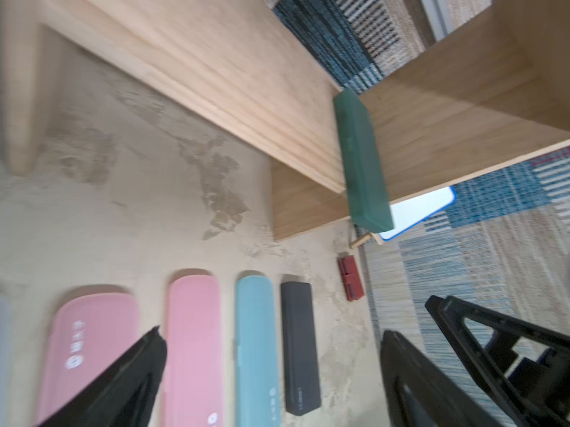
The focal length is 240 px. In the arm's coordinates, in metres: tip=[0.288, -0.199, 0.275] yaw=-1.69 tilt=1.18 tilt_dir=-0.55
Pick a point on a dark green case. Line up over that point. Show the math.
Dark green case: at (366, 187)
Spot straight below the gripper: (102, 351)
Offset right in the picture ≈ 0.170 m
Offset up in the picture ≈ 0.162 m
Picture right, in the arm's axes = (cos(yaw), sin(yaw)) = (cos(-1.69), sin(-1.69)) = (-0.119, -0.993)
Picture up, in the arm's axes = (-sin(yaw), cos(yaw)) = (0.993, -0.119)
Move = offset right × picture right + offset up × picture up = 0.170 × (-0.119, -0.993) + 0.162 × (0.993, -0.119) = (0.141, -0.188) m
Target = tip + move = (0.288, -0.199) + (0.141, -0.188) = (0.429, -0.387) m
Distance to move = √(0.141² + (-0.188)²) = 0.235 m
Lined up before moving (within 0.02 m)? 0.235 ≥ 0.02, so no
